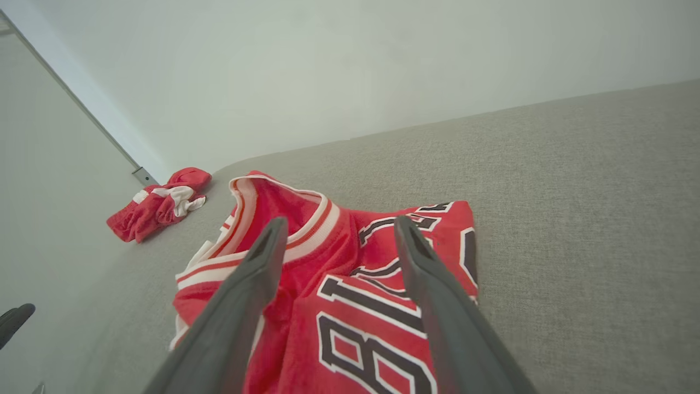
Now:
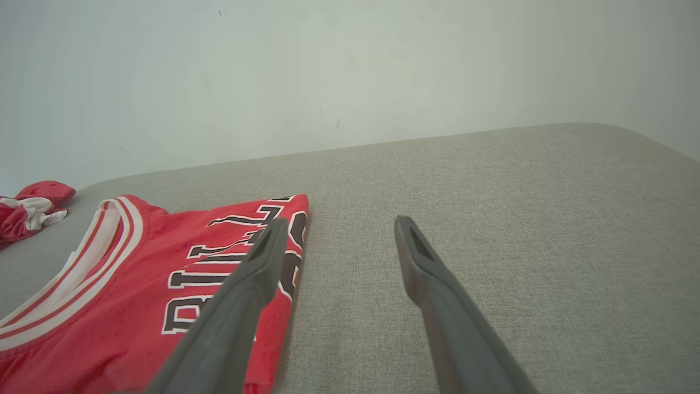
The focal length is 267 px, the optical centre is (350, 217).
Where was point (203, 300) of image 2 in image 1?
[349, 359]
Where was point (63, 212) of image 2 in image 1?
[202, 199]
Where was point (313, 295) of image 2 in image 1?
hidden
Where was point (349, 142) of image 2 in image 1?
[485, 100]
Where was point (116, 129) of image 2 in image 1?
[239, 111]
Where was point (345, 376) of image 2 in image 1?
out of view
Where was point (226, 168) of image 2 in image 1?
[343, 148]
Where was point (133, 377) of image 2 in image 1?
out of view
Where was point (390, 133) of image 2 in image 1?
[547, 83]
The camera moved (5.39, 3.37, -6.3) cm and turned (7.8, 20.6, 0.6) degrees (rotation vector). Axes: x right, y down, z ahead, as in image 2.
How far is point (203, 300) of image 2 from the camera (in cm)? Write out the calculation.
In image 1: (349, 359)
Lens distortion: small
With the camera's turn undone = (349, 359) rotated by (-7.8, -20.6, -0.6) degrees = (245, 423)
Disparity in y = 423 - 300 = 123 px
Pixels from centre = 423 - 217 = 206 px
Depth = (focal length * move down - pixels from centre * move ahead) / disparity = (267 * 3.37 - 206 * (-6.3)) / 123 = (899.79 - (-1297.8)) / 123 = 2197.59 / 123 = 17.9 cm
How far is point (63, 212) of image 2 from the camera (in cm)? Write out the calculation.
In image 1: (202, 199)
Lens distortion: too large to triangulate
Estimated depth: about 39.8 cm
